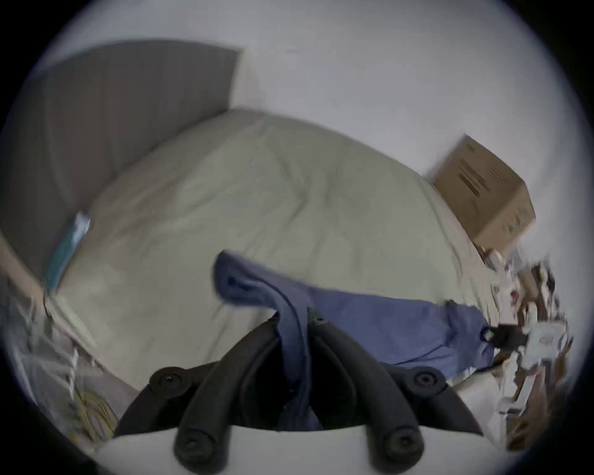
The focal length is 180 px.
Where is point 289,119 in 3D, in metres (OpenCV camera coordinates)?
(-0.042, -0.662, 0.836)

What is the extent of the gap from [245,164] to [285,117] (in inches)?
26.62

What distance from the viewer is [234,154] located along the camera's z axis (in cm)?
43.7

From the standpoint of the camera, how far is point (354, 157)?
67.3 cm

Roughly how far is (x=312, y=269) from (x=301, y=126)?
2.577ft

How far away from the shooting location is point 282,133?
0.638m

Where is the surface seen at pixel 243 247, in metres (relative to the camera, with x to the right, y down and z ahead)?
(-0.083, 0.014, 0.267)

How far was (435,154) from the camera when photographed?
0.877 meters

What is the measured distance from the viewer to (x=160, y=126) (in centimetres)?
34.9

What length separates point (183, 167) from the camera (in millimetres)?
354

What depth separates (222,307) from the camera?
0.667 feet

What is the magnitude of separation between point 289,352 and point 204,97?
828 millimetres

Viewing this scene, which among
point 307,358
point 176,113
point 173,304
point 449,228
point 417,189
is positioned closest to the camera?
point 307,358

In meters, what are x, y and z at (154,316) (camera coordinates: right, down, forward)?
(-0.184, 0.101, 0.164)

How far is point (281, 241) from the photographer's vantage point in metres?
0.295

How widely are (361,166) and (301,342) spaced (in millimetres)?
685

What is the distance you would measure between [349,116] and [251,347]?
110.8 cm

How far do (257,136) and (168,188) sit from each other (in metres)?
0.387

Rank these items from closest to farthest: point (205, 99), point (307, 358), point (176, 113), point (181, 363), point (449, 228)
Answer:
point (307, 358) → point (181, 363) → point (176, 113) → point (205, 99) → point (449, 228)

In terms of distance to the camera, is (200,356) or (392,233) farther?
(392,233)

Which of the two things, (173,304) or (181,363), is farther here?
(173,304)

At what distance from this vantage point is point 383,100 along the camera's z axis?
705 mm

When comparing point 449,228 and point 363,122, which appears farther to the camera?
point 363,122
